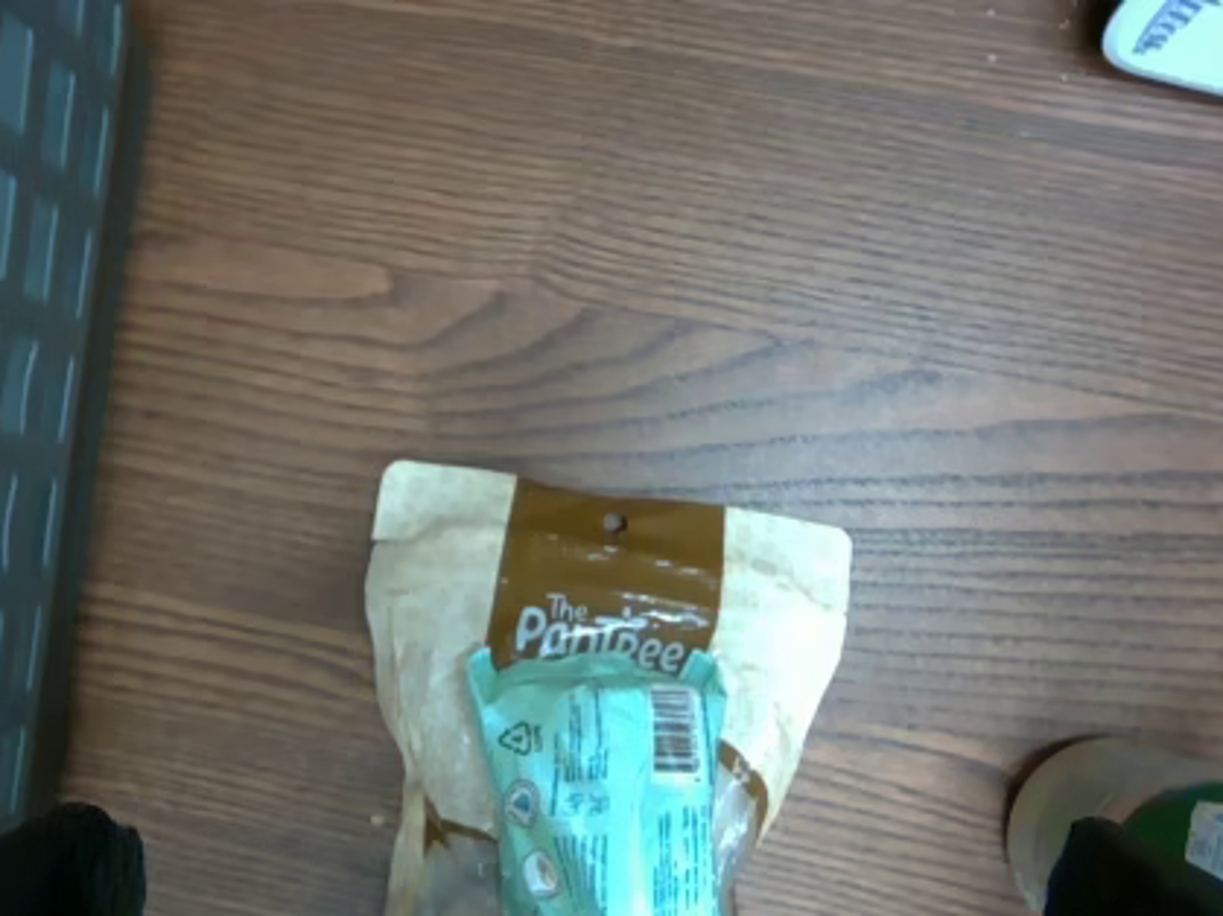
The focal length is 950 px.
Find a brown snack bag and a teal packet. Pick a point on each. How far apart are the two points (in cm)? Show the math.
Brown snack bag: at (532, 570), depth ≈ 29.2 cm
Teal packet: at (602, 727), depth ≈ 26.6 cm
Difference across the image ≈ 4.8 cm
Depth difference = 29.2 − 26.6 = 2.6 cm
Total distance = √(difference across the image² + depth difference²) = √(4.8² + 2.6²) = 5.5 cm
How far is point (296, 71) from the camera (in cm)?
32.0
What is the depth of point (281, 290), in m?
0.318
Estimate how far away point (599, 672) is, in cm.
27.8
